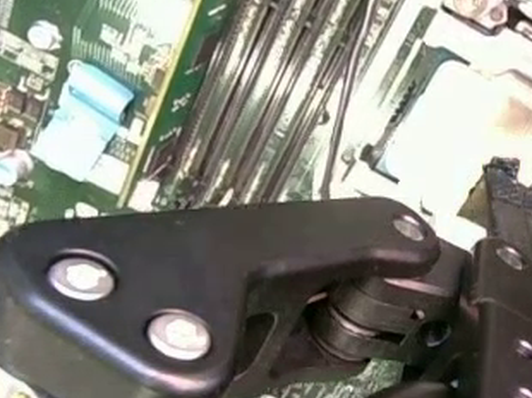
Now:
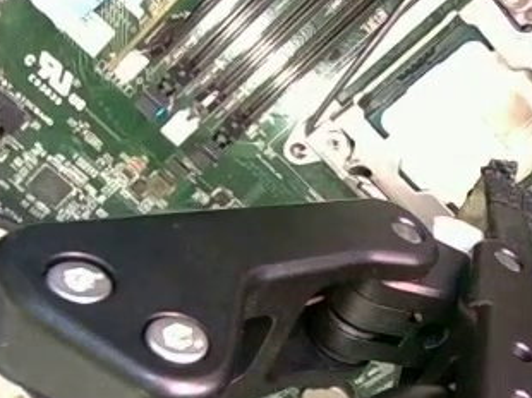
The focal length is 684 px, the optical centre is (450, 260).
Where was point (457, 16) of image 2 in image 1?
[422, 43]
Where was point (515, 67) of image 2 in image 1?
[498, 73]
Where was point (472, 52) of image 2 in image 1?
[449, 72]
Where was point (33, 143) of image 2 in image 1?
hidden
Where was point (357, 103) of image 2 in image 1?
[359, 158]
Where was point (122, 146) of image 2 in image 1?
hidden
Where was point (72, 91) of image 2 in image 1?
hidden
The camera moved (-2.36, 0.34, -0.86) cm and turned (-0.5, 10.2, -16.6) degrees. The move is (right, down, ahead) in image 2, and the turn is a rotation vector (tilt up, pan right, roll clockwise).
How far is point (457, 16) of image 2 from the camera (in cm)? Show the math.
In image 1: (422, 43)
Lens distortion: small
Without the rotation = (422, 43) rotated by (0.5, -10.2, 16.6) degrees = (365, 16)
Shift in x = 365 − 457 = -92 px
Pixels from centre = 365 − 450 = -85 px
Depth = (focal length × move right − pixels from centre × move ahead) ÷ shift = (684 × (-2.36) − (-85) × (-0.86)) ÷ (-92) = (-1614.24 − 73.1) ÷ (-92) = -1687.34 ÷ (-92) = 18.3 cm
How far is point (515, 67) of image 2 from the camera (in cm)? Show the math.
In image 1: (498, 73)
Lens distortion: small
Without the rotation = (498, 73) rotated by (0.5, -10.2, 16.6) degrees = (430, 71)
Shift in x = 430 − 515 = -85 px
Pixels from centre = 430 − 450 = -20 px
Depth = (focal length × move right − pixels from centre × move ahead) ÷ shift = (684 × (-2.36) − (-20) × (-0.86)) ÷ (-85) = (-1614.24 − 17.2) ÷ (-85) = -1631.44 ÷ (-85) = 19.2 cm
